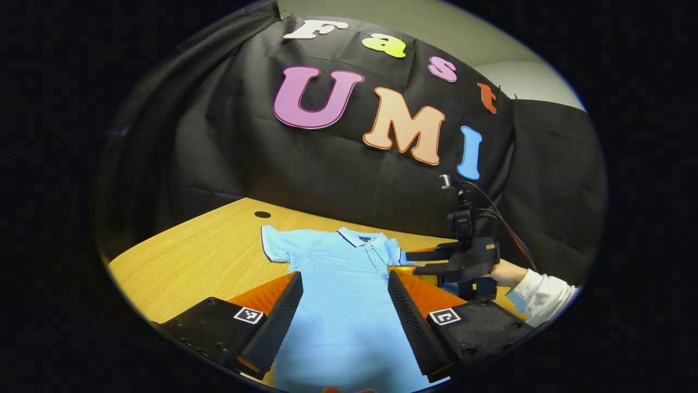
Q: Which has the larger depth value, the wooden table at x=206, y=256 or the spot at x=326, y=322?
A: the wooden table at x=206, y=256
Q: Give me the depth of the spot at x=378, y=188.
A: about 64.2 cm
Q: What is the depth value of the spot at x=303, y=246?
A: about 40.6 cm
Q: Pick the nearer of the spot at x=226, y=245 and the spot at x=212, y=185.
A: the spot at x=226, y=245
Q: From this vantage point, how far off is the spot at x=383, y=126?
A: about 58.6 cm
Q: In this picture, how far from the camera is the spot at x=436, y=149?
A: about 61.9 cm
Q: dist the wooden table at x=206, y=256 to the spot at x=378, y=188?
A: about 58.2 cm
